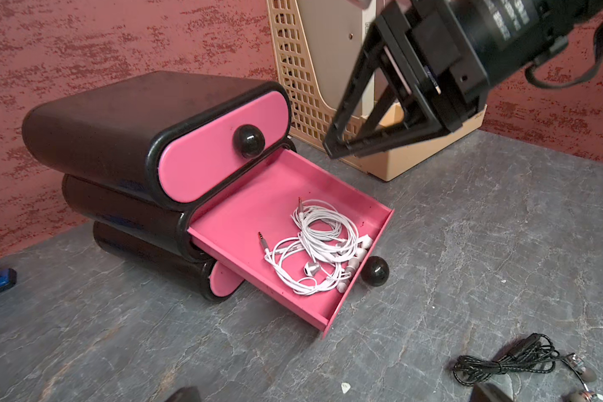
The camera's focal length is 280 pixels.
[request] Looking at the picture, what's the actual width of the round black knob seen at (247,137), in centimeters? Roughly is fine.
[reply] The true width of the round black knob seen at (247,137) is 3 cm.
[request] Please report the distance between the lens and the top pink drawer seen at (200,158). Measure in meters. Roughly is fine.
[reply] From where the picture was taken, the top pink drawer seen at (200,158) is about 0.25 m away.
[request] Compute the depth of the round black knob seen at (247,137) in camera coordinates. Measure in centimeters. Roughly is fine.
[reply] The round black knob seen at (247,137) lies at roughly 27 cm from the camera.
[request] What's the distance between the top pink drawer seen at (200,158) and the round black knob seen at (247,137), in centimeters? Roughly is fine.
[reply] Going straight from the top pink drawer seen at (200,158) to the round black knob seen at (247,137) covers 5 cm.
